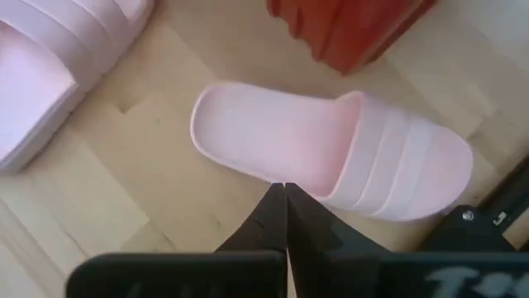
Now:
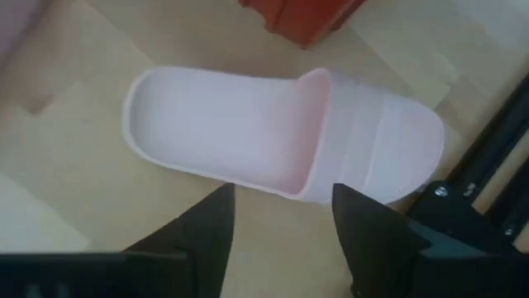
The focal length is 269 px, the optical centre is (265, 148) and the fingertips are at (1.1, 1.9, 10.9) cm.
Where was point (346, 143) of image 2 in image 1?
[374, 158]
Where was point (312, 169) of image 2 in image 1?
[340, 177]
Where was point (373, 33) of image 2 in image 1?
[410, 65]
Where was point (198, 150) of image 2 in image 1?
[248, 152]
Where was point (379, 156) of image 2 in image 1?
[404, 173]
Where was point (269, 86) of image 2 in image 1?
[310, 104]
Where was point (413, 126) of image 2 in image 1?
[440, 149]
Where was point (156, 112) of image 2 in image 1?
[217, 119]
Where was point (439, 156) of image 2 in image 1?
[466, 183]
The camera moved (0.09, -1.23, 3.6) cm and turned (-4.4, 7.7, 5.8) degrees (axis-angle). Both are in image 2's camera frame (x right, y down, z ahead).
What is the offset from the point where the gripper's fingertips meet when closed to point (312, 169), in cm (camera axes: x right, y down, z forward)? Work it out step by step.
Match in image 1: (340, 177)
Lens distortion: small
Corrected for the turn = (340, 177) rotated by (4.4, -7.7, -5.8) degrees = (303, 150)
Shift in y = 150 - 169 = -19 px
Pixels from centre = 150 - 148 = 2 px
Depth = (focal length * move down - pixels from centre * move ahead) / shift = (269 * (-1.23) - 2 * 3.6) / (-19) = (-330.87 - 7.2) / (-19) = -338.07 / (-19) = 17.8 cm
Right of the camera = (x - centre x) * depth / focal length = (312 - 265) * 17.8 / 269 = 3.1 cm
Down from the camera = (y - centre y) * depth / focal length = (169 - 148) * 17.8 / 269 = 1.4 cm
Offset = (right, down, depth) - fingertips = (3.1, 1.4, 17.8) - (1.1, 1.9, 10.9) = (2.0, -0.5, 6.9) cm
Between the fingers? no
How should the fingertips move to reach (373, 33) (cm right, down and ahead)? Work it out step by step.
Match in image 1: (410, 65)
Lens distortion: small, but the shift is too small to rely on once the turn is undone
Estimated depth: about 24.7 cm
Right of the camera: about 10.0 cm
Down from the camera: about -10.7 cm
Offset = (right, down, depth) - fingertips = (10.0, -10.7, 24.7) - (1.1, 1.9, 10.9) = (8.9, -12.6, 13.8) cm
Between the fingers? no
